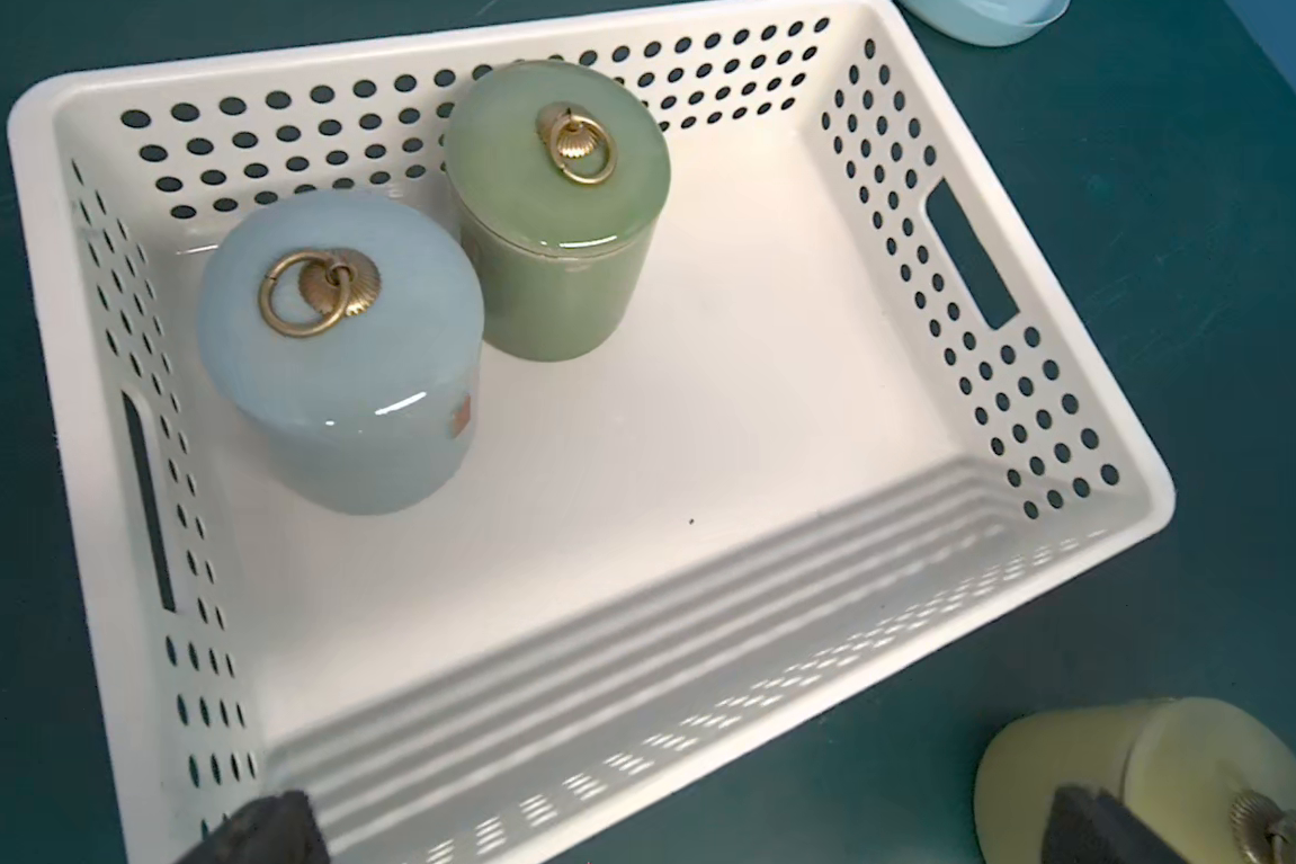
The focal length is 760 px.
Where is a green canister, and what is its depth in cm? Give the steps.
Location: (554, 145)
Edge pixels: (460, 227), (669, 185)
Apparent size = sqrt((669 - 460)^2 + (227 - 185)^2) = 213 px
Real size: about 7.2 cm
Distance = focal length * real size / apparent size = 760 * 7.2 / 213 = 25.7 cm
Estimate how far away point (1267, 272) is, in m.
0.462
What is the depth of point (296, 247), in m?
0.216
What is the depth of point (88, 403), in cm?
19.8
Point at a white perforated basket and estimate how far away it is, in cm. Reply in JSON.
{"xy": [749, 502], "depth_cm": 32.0}
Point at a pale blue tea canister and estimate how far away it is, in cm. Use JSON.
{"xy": [343, 296], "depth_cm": 21.2}
